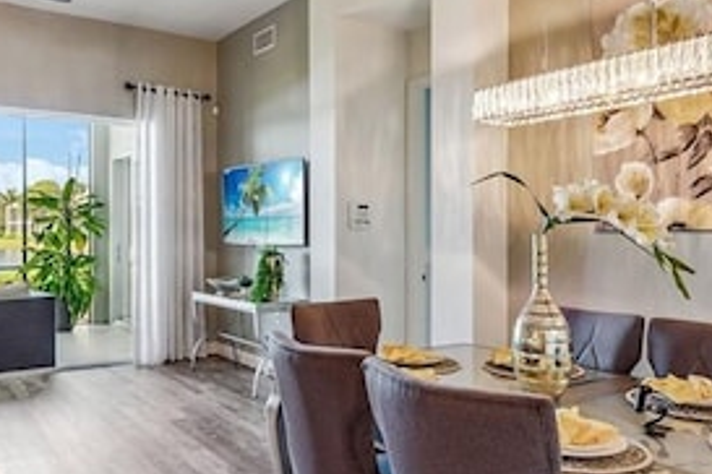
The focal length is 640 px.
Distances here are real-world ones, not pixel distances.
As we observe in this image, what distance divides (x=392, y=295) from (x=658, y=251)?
3001 millimetres

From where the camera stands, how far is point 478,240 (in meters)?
3.52

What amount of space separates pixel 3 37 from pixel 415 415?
526 centimetres

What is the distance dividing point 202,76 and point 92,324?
3.61 meters

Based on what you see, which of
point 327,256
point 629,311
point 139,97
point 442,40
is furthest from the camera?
point 139,97

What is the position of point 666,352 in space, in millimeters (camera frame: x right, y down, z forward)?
(1086, 410, 2347)

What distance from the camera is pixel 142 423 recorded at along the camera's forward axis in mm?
4078

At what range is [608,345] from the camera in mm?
2517

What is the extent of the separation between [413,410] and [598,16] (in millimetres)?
2552

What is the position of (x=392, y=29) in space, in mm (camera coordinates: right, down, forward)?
(246, -1530, 4724)

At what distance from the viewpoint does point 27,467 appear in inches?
129

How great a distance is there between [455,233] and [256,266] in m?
2.31

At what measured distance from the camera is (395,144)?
474 cm

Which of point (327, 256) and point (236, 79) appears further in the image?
point (236, 79)

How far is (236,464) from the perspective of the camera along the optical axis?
3366 mm

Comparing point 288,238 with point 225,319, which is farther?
point 225,319

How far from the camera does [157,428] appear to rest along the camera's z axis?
397 centimetres

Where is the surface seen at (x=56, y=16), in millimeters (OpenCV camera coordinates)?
(-2596, -1893, 5327)

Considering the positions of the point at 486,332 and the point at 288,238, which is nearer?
the point at 486,332

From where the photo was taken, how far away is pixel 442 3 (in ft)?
12.0

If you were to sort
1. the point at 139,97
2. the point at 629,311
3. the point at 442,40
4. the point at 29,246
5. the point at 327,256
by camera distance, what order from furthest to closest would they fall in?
1. the point at 29,246
2. the point at 139,97
3. the point at 327,256
4. the point at 442,40
5. the point at 629,311

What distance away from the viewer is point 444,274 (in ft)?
12.0

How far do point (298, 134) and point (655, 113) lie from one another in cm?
284
